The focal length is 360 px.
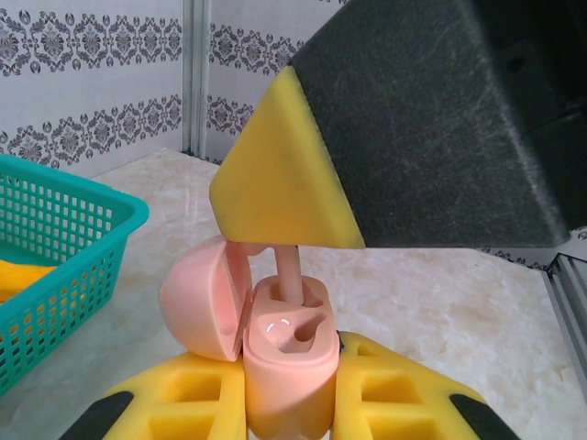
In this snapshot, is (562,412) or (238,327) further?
(562,412)

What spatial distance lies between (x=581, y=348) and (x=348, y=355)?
0.489 metres

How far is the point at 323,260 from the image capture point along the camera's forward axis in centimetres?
49.2

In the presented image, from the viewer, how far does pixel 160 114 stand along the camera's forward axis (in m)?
0.689

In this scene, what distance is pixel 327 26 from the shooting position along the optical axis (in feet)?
0.202

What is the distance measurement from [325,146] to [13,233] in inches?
17.92

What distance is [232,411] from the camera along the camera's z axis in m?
0.060

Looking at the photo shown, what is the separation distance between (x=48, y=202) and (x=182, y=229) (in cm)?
16.8

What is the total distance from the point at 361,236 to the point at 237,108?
2.349 feet

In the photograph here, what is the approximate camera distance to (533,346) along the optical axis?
40.9 centimetres

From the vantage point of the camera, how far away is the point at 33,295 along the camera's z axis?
0.761ft

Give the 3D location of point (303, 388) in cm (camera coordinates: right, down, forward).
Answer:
(0.3, 3.1, 6.8)

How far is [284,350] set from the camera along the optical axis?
0.080 m

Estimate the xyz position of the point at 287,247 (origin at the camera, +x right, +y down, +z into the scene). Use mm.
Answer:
(0, 6, 89)

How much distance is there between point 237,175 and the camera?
0.257ft

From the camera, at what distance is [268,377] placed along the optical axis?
0.068 m

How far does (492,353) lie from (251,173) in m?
0.422

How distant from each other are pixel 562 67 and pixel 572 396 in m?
0.429

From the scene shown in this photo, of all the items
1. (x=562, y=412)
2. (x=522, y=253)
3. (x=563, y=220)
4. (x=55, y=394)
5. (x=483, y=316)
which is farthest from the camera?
(x=522, y=253)

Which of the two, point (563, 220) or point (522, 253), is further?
point (522, 253)

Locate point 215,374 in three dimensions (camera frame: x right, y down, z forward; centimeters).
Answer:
(-1.4, 2.9, 6.9)

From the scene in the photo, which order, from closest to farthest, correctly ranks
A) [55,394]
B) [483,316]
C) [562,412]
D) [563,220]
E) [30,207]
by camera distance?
[563,220] → [55,394] → [562,412] → [30,207] → [483,316]

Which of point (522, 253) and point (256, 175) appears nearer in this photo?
point (256, 175)
